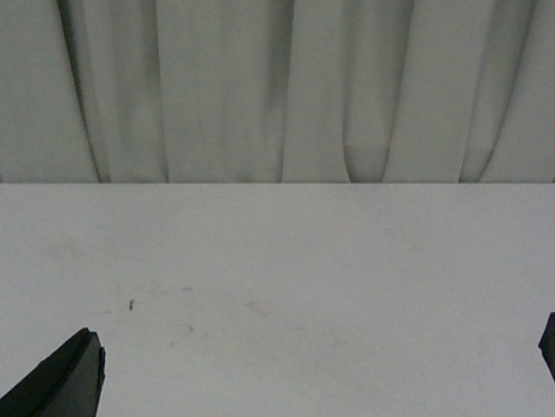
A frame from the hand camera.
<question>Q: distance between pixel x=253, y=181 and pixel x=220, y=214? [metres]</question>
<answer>approximately 0.068 m</answer>
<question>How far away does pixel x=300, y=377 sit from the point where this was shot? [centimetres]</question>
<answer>approximately 43.2 cm</answer>
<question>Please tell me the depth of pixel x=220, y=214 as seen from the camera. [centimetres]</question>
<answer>approximately 63.2 cm</answer>
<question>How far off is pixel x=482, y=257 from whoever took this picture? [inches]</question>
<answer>approximately 22.7 in</answer>
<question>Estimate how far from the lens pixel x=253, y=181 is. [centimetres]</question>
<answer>approximately 67.3 cm</answer>
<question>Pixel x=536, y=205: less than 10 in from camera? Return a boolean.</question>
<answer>false</answer>
